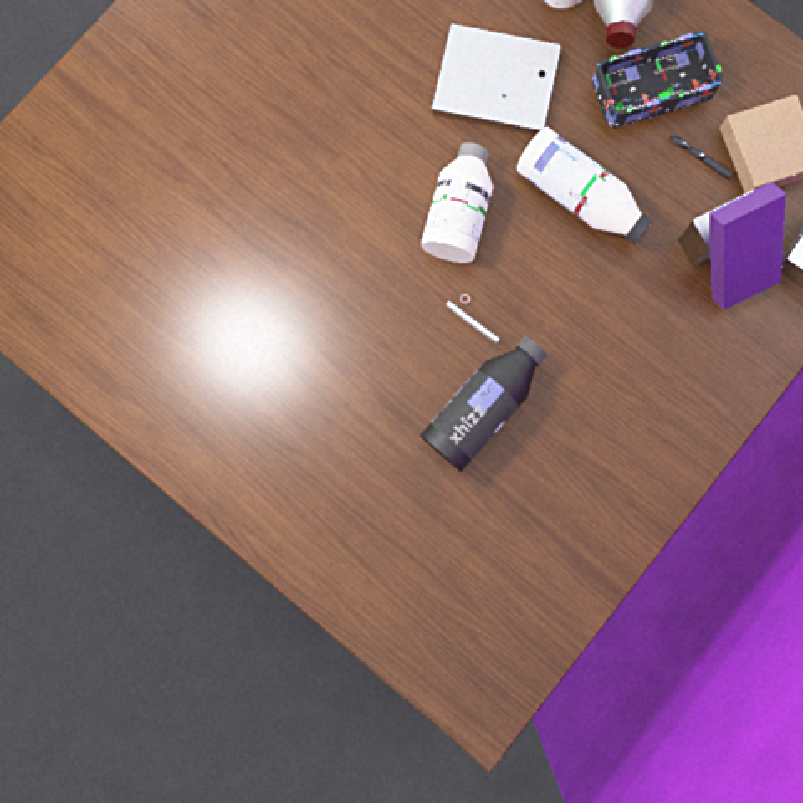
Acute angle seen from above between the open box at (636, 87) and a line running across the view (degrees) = 17 degrees
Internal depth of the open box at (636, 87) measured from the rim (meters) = 0.027 meters
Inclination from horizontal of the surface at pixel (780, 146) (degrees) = 0 degrees
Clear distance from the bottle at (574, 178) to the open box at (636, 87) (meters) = 0.056 meters
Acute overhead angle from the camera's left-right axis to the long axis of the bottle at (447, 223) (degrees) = 75 degrees
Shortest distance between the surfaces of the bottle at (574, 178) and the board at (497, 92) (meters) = 0.007 meters
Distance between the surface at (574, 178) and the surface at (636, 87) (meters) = 0.150 meters
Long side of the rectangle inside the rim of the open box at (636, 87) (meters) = 0.114 meters
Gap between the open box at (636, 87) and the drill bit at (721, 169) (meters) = 0.025 meters
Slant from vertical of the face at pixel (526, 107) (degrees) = 90 degrees
